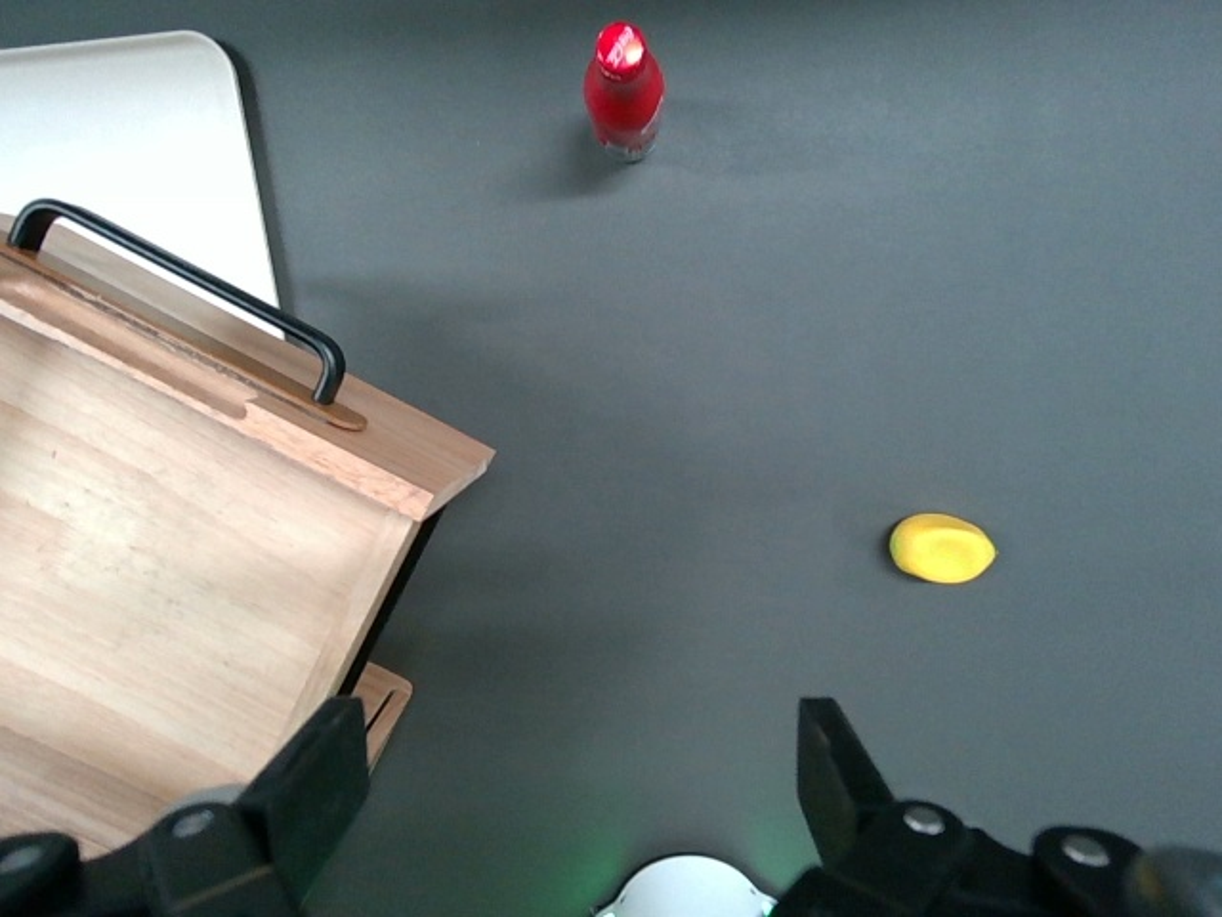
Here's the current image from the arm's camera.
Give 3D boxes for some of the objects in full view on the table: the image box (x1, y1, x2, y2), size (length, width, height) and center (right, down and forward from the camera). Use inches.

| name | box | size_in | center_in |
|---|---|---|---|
| red bottle | [584, 21, 664, 162] | [1.9, 1.7, 7.3] | [0.3, -9.0, 19.2] |
| yellow lemon | [890, 514, 997, 585] | [3.0, 2.0, 2.0] | [10.8, 2.8, 24.1] |

